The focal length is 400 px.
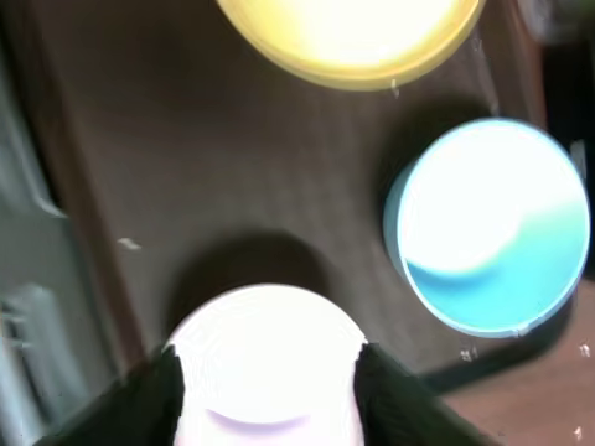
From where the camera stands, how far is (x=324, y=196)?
26.1 centimetres

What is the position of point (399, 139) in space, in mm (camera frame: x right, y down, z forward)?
(66, -55, 270)

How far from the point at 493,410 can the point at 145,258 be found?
262 mm

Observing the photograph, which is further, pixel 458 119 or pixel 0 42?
pixel 458 119

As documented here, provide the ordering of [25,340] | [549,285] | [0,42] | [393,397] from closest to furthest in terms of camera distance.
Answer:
[393,397] → [25,340] → [0,42] → [549,285]

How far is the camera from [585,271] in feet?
0.950

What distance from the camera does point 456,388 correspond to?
0.285 m

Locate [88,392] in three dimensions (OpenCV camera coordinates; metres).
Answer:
(-0.107, 0.087, 0.196)

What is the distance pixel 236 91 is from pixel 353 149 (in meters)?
0.083

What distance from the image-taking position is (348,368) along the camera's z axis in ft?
0.787

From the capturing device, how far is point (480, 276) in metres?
0.276

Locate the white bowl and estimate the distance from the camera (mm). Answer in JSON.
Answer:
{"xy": [267, 335], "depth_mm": 250}

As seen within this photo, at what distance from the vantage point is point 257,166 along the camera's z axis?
251mm

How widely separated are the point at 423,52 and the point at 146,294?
0.229 m

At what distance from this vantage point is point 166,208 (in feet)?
0.786

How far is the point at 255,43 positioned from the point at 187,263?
138 millimetres

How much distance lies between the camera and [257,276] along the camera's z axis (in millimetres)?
253
